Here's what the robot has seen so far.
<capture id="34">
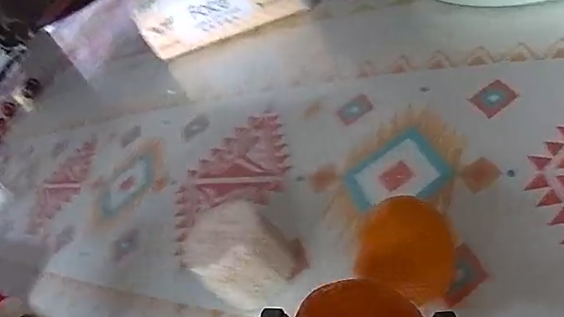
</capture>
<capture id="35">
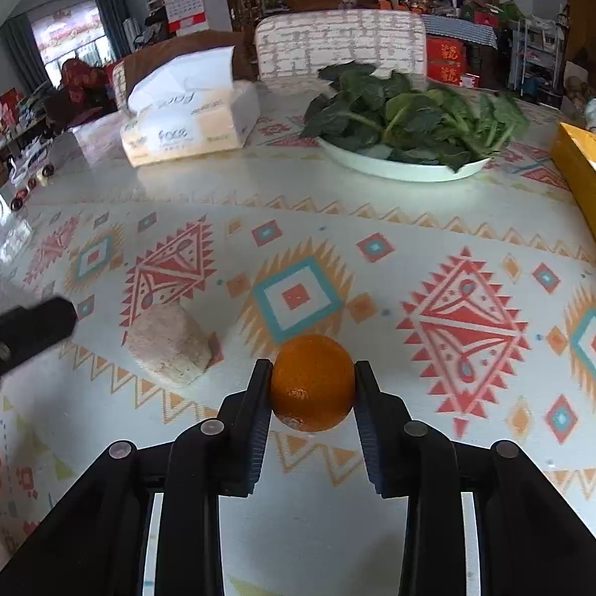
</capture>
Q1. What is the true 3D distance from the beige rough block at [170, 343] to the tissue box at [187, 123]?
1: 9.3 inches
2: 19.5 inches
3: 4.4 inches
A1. 1: 9.3 inches

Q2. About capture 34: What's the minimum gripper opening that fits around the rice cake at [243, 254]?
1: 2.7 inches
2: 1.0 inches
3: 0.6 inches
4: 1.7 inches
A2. 4: 1.7 inches

